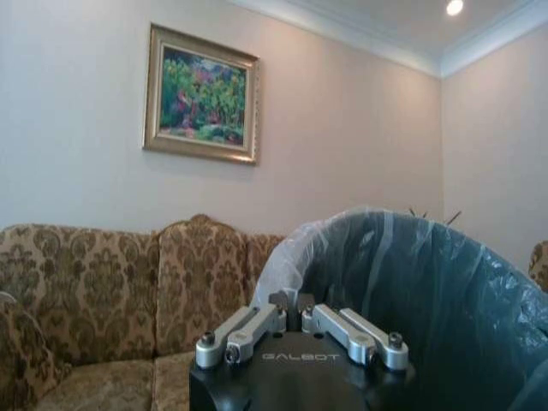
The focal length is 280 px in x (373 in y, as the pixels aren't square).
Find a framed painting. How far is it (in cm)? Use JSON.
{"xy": [202, 96], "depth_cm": 199.6}
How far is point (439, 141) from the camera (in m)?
3.074
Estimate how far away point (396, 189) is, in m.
2.742
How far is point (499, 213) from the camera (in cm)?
252.1
